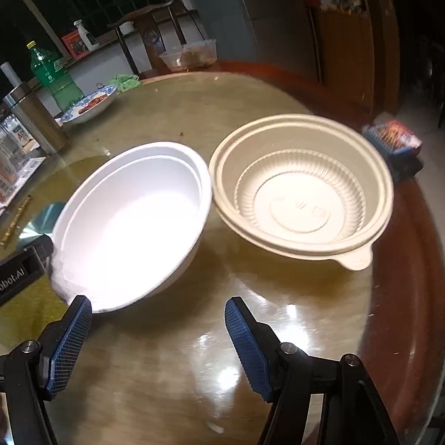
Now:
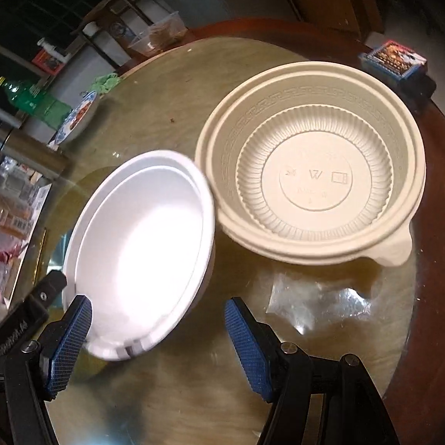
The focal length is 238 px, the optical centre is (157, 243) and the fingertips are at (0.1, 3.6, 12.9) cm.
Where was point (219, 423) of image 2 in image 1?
[172, 411]
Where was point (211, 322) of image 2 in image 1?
[175, 314]
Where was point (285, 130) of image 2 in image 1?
[283, 166]
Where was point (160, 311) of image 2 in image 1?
[135, 293]
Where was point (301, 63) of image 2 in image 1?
[313, 117]
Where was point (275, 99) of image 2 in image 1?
[283, 140]
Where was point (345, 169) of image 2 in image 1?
[325, 207]
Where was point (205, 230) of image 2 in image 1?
[196, 223]
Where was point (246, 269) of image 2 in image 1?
[213, 274]
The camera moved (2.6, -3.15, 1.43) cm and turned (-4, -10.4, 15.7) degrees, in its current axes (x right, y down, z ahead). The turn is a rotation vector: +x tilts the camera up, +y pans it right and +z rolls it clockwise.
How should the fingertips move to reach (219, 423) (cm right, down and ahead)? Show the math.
Same point in image 1: (172, 411)
Lens distortion: too large to triangulate
Estimated depth ≈ 14.8 cm
Right of the camera ≈ 5.1 cm
Down from the camera ≈ 14.8 cm
From the fingertips = (right, down, depth) − fingertips = (5.1, 14.8, 14.8) − (0.1, 3.6, 12.9) = (5.0, 11.2, 1.9) cm
Between the fingers? no
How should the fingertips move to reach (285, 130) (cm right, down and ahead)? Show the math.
Same point in image 1: (283, 166)
Lens distortion: noticeable, but triangulation still works here
Without the rotation = (283, 166) rotated by (4, 10.4, -15.7) degrees = (316, 94)
Disparity in y = 94 − 130 = -36 px
Pixels from centre = 94 − 243 = -149 px
Depth = (focal length × move down − pixels from centre × move ahead) ÷ disparity = (238 × (-3.15) − (-149) × 1.43) ÷ (-36) = (-749.7 − (-213.07)) ÷ (-36) = -536.63 ÷ (-36) = 14.9 cm
Right of the camera ≈ 9.8 cm
Down from the camera ≈ -8.6 cm
From the fingertips = (right, down, depth) − fingertips = (9.8, -8.6, 14.9) − (0.1, 3.6, 12.9) = (9.7, -12.2, 2.0) cm
Between the fingers? no
